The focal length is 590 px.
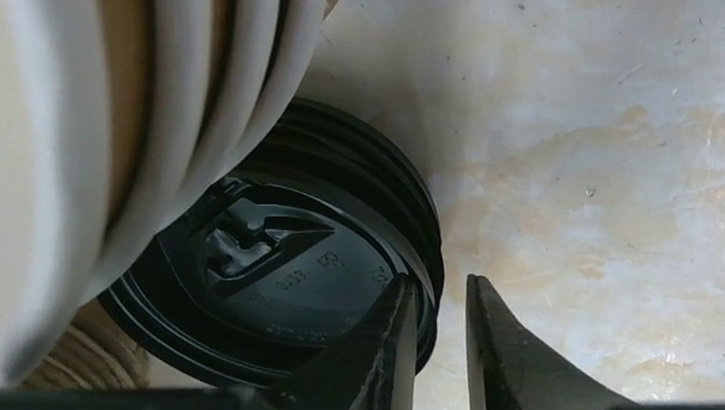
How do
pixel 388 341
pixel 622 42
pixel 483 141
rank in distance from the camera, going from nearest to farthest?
1. pixel 388 341
2. pixel 622 42
3. pixel 483 141

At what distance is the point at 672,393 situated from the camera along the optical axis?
0.636ft

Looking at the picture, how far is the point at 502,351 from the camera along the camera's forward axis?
94mm

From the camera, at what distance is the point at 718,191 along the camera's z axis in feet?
0.502

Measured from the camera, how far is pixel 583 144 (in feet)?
0.518

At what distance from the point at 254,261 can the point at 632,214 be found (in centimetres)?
11.0

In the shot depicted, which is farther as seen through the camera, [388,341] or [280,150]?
[280,150]

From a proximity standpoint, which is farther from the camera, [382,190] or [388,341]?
[382,190]

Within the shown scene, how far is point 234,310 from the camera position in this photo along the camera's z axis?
184 millimetres

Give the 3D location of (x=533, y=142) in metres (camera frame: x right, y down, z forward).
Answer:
(0.049, -0.018, 0.162)

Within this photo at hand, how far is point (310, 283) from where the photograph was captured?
171 millimetres

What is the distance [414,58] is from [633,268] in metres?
0.093

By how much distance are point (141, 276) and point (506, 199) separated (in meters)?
0.108

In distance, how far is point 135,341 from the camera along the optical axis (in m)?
0.180

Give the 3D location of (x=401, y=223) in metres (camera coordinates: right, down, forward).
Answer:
(0.011, 0.005, 0.157)

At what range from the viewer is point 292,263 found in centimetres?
16.7

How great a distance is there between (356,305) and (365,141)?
1.91 inches

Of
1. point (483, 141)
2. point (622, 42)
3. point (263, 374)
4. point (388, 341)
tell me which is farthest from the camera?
point (263, 374)

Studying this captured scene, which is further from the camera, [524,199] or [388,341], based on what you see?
[524,199]

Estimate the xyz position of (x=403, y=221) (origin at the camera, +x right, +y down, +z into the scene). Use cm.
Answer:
(1.1, 0.4, 15.8)

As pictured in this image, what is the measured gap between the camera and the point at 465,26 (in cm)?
15.1

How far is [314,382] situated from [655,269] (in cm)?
13.1

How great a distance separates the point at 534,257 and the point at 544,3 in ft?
0.258
